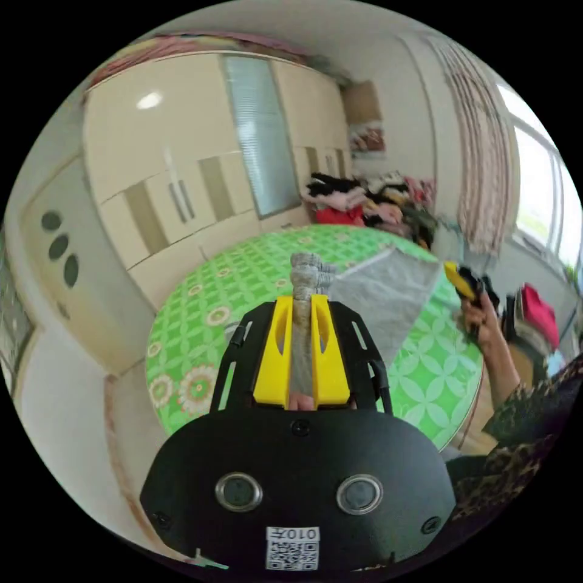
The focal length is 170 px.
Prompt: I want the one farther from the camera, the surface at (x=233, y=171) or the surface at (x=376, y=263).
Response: surface at (x=233, y=171)

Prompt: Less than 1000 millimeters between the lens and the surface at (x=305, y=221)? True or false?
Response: false

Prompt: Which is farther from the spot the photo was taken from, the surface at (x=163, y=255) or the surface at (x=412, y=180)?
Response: surface at (x=412, y=180)

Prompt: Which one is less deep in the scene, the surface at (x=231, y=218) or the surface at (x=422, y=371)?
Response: surface at (x=422, y=371)

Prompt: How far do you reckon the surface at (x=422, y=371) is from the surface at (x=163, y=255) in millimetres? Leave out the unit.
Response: 1357

